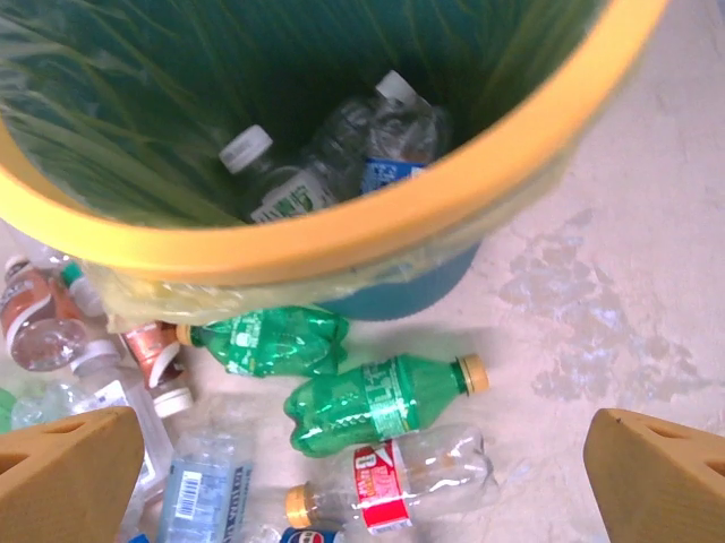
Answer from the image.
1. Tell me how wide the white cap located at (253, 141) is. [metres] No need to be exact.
0.02 metres wide.
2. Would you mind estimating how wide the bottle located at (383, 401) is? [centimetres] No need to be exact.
Close to 6 centimetres.
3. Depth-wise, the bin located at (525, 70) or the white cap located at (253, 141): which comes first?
Closer: the bin
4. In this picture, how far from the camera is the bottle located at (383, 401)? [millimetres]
332 millimetres, roughly.
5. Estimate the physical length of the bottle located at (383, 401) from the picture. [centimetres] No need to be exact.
Roughly 15 centimetres at its longest.
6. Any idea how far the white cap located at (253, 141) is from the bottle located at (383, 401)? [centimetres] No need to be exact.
Straight line: 22 centimetres.
